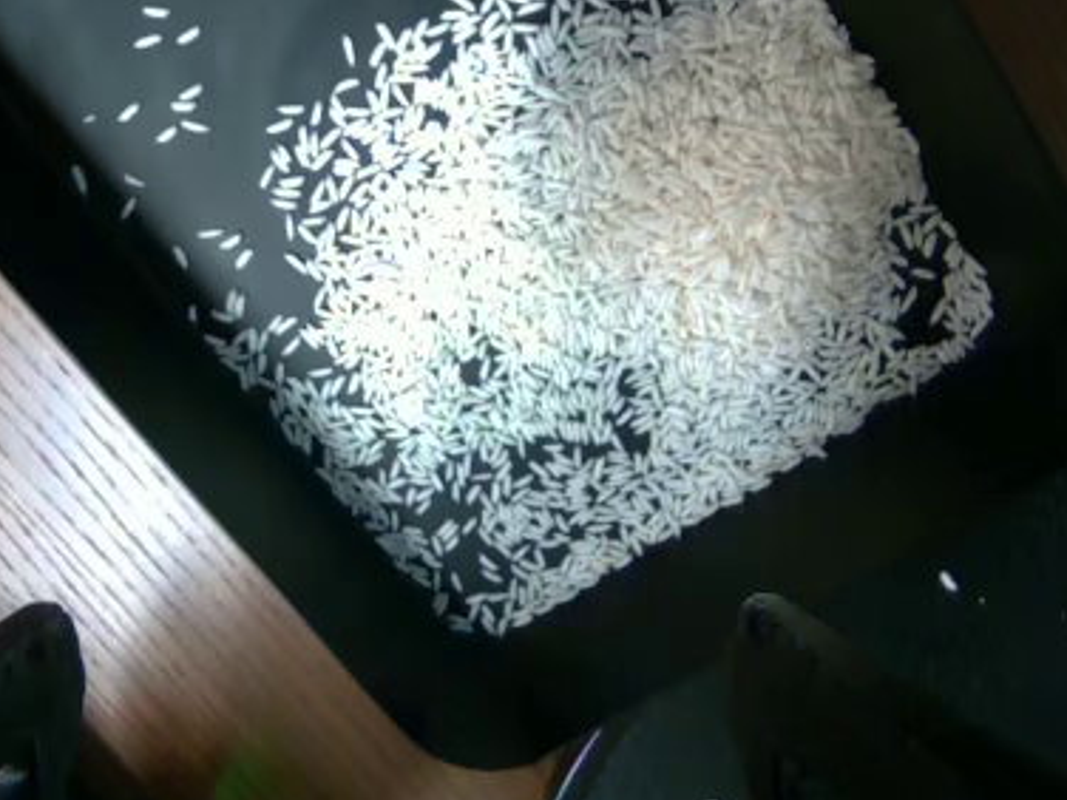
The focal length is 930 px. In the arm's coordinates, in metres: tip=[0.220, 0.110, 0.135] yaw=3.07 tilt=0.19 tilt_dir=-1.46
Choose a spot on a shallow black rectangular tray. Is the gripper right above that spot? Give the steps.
Shallow black rectangular tray: at (489, 699)
Going straight down, the gripper lands at: (418, 305)
Gap right in the image ≈ 0.021 m
Gap up in the image ≈ -0.105 m
Image right, in the arm's axes = (cos(yaw), sin(yaw)) = (cos(3.07), sin(3.07)) = (-0.997, 0.072)
Image up, in the arm's axes = (-sin(yaw), cos(yaw)) = (-0.072, -0.997)
Move = gap right × image right + gap up × image up = 0.021 × (-0.997, 0.072) + (-0.105) × (-0.072, -0.997) = (-0.013, 0.106) m
New position = tip + move = (0.220, 0.110) + (-0.013, 0.106) = (0.207, 0.216) m
Distance to move = √((-0.013)² + 0.106²) = 0.107 m
Lined up (within 0.02 m)? 0.107 ≥ 0.02, so no
